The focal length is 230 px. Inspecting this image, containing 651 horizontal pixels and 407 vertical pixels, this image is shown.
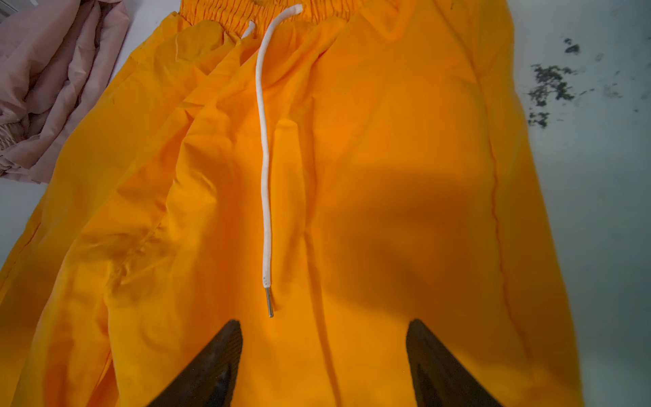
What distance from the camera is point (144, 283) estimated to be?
0.464 ft

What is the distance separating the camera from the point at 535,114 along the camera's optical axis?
6.09 inches

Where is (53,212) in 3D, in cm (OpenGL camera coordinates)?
(-25.0, -1.1, -21.1)

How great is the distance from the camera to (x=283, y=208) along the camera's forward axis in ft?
0.55

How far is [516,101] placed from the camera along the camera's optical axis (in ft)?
0.51

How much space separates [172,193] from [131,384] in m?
0.11

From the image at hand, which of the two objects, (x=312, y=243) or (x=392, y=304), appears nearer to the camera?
(x=392, y=304)

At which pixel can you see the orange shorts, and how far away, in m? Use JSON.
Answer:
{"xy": [352, 141], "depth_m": 0.174}

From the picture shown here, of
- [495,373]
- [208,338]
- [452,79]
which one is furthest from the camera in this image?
[452,79]

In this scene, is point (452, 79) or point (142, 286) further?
point (452, 79)

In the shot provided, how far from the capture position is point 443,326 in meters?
0.14

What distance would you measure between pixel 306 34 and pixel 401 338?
0.751 feet

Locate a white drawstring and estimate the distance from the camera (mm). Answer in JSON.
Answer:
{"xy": [264, 158], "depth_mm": 175}

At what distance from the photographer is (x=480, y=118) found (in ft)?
0.51

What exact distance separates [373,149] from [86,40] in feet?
1.36

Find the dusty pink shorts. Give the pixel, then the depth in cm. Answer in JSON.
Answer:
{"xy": [53, 88], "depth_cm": 30.6}

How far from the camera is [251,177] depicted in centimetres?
18.5

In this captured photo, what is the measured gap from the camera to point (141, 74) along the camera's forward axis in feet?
0.70

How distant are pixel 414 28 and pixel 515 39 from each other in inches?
2.93

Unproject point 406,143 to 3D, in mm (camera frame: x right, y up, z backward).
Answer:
(58, 37, -161)
